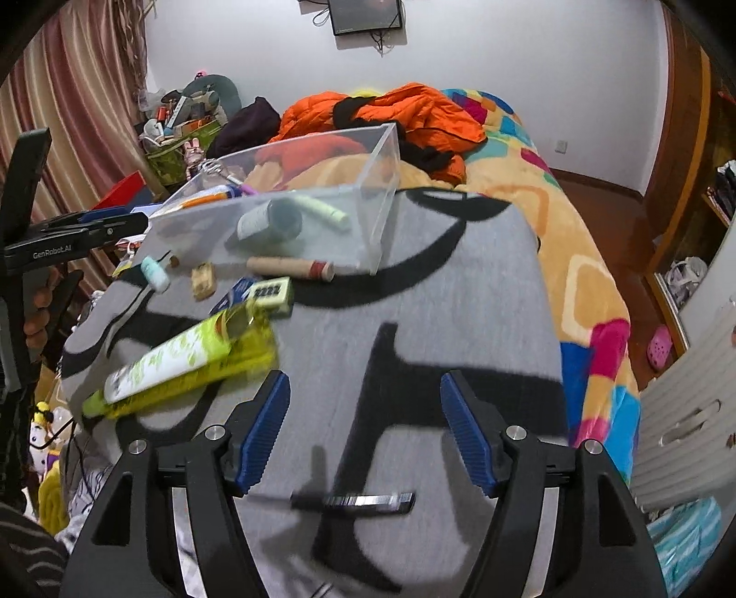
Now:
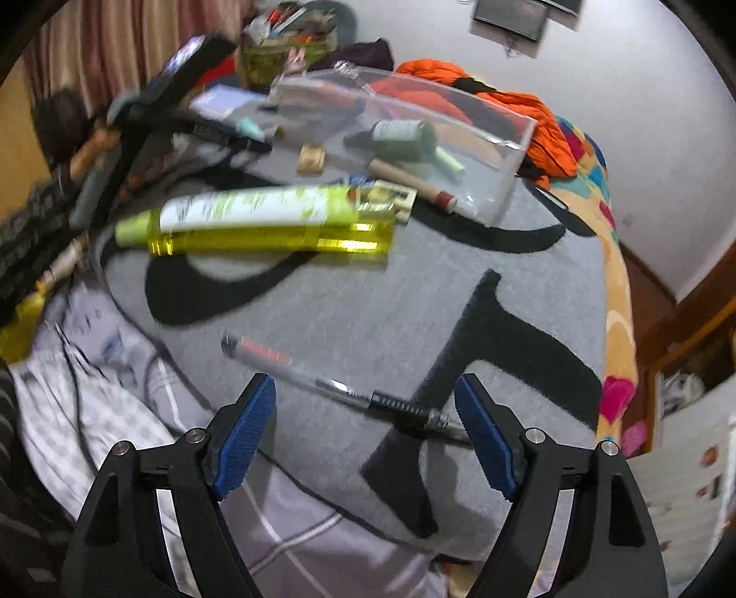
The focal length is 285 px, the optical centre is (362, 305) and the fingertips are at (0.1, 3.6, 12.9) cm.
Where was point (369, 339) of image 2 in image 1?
[282, 446]
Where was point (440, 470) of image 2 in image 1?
[379, 541]
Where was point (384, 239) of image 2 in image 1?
[270, 345]
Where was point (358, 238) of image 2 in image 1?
[248, 354]
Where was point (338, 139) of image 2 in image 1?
[220, 247]
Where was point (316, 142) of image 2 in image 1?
[204, 258]
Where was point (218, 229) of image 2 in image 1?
[144, 390]
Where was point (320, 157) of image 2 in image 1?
[207, 276]
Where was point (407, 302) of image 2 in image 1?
[306, 399]
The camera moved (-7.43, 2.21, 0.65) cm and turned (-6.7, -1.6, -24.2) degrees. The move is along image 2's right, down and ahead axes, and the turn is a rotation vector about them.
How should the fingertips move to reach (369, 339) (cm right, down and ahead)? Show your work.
Same point in image 1: (282, 446)
Lens distortion: too large to triangulate
Depth by eye ≈ 15.3 cm
Right of the camera = (x - centre x) × depth / focal length = (369 - 362) × 15.3 / 285 = 0.4 cm
Down from the camera = (y - centre y) × depth / focal length = (339 - 305) × 15.3 / 285 = 1.8 cm
Offset = (right, down, depth) - fingertips = (0.4, 1.8, 15.3) - (0.1, 3.6, 12.9) = (0.3, -1.8, 2.4) cm
Between the fingers? no
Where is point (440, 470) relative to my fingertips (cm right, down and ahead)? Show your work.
Same point in image 1: (379, 541)
Lens distortion: too large to triangulate
Depth by eye ≈ 11.8 cm
Right of the camera ≈ 3.8 cm
Down from the camera ≈ 8.0 cm
Offset = (right, down, depth) - fingertips = (3.8, 8.0, 11.8) - (0.1, 3.6, 12.9) = (3.7, 4.4, -1.1) cm
Between the fingers? no
